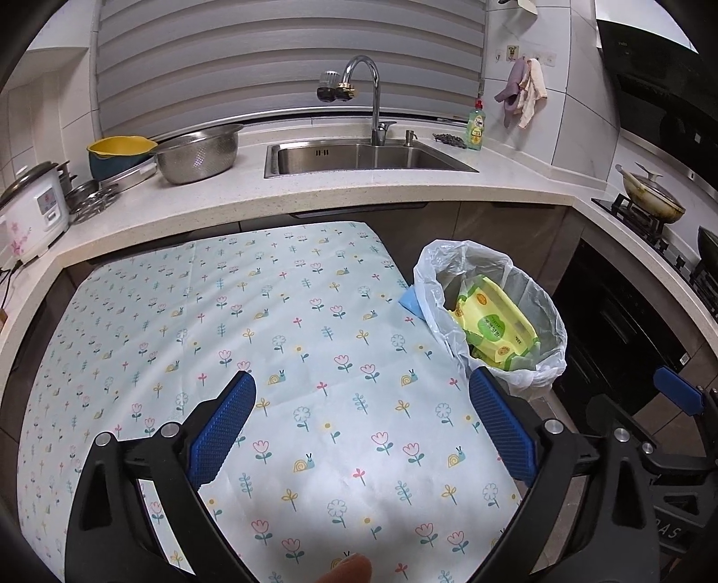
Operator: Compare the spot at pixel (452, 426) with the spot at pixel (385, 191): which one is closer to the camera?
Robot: spot at pixel (452, 426)
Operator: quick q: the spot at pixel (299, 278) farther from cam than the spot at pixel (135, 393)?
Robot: yes
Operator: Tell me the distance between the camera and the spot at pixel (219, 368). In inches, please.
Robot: 10.8
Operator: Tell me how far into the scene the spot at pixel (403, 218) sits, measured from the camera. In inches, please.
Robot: 23.7
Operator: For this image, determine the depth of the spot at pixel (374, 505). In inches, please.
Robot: 7.0
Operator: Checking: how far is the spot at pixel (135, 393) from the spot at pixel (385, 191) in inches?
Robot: 21.5
